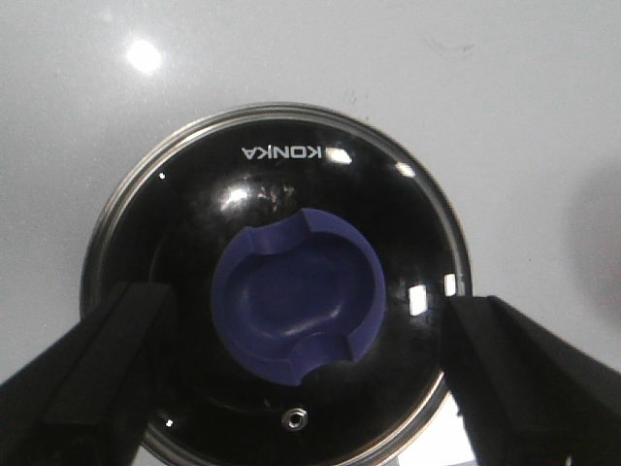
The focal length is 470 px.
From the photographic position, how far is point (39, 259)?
28.5cm

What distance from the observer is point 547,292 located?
321 mm

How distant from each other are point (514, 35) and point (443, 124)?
8.8 cm

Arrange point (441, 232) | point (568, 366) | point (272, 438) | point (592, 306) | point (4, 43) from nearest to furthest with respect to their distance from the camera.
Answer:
point (568, 366)
point (272, 438)
point (441, 232)
point (4, 43)
point (592, 306)

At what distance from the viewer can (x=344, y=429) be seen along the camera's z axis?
0.20 metres

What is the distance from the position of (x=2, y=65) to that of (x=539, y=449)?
342 mm

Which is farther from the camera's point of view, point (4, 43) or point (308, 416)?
point (4, 43)

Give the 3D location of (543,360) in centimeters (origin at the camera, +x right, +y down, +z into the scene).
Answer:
(4.0, 2.5, 8.2)

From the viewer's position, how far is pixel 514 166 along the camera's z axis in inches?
13.01

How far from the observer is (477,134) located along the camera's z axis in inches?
13.00

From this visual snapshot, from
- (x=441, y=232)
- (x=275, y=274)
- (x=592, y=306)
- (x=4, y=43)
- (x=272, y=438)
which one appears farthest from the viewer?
(x=592, y=306)

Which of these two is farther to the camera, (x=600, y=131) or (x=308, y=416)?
(x=600, y=131)

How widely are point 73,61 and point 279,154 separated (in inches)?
7.00

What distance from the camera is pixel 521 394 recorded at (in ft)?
0.26

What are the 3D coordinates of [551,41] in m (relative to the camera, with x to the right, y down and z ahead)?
(0.174, -0.123, 0.348)

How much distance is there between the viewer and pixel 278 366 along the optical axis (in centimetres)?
16.1

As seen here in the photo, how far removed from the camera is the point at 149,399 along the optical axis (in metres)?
0.09

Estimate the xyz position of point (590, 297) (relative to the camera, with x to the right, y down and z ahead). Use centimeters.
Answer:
(18.8, 5.8, 32.4)

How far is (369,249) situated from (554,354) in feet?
0.30

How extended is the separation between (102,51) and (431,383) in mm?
274

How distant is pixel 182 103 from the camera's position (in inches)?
12.07

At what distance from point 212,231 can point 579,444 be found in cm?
15.6

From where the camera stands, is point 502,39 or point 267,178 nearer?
point 267,178
